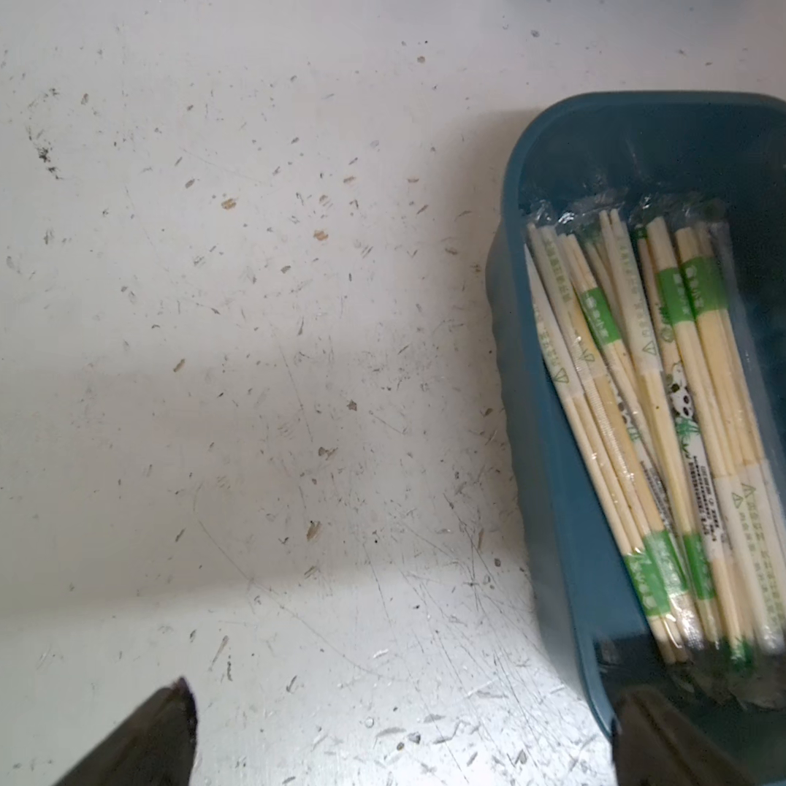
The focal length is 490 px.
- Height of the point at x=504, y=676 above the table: 0 mm
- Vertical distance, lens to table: 221 mm
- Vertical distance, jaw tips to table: 120 mm
